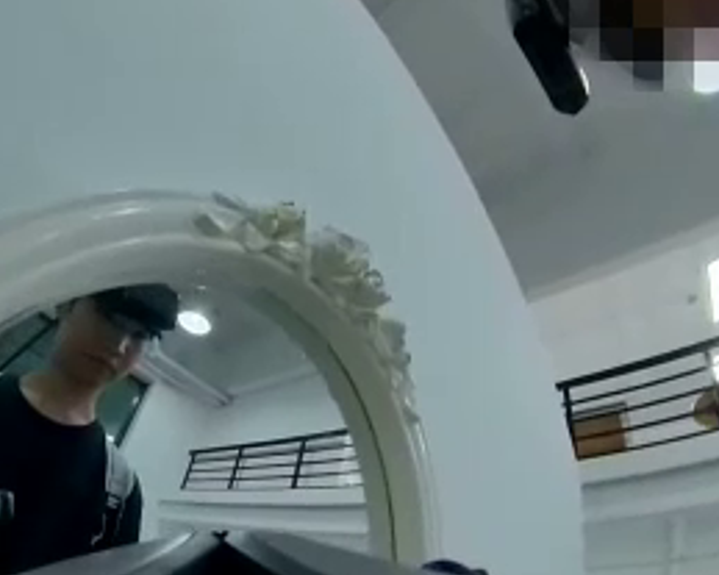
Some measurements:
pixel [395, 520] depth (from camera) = 15.6 in
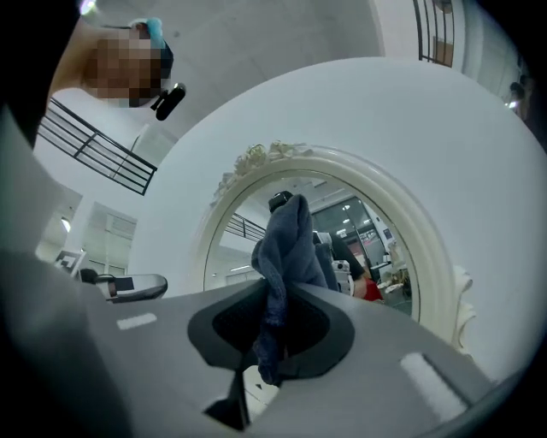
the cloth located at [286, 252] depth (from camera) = 4.1 in
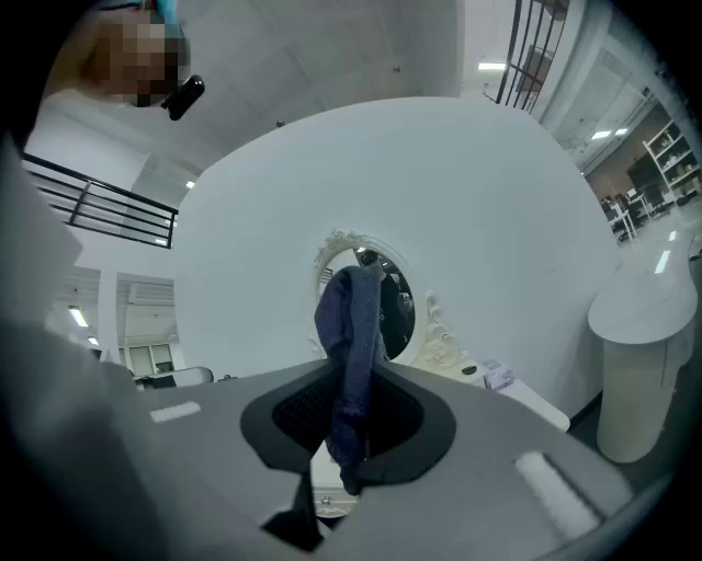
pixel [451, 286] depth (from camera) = 24.6 in
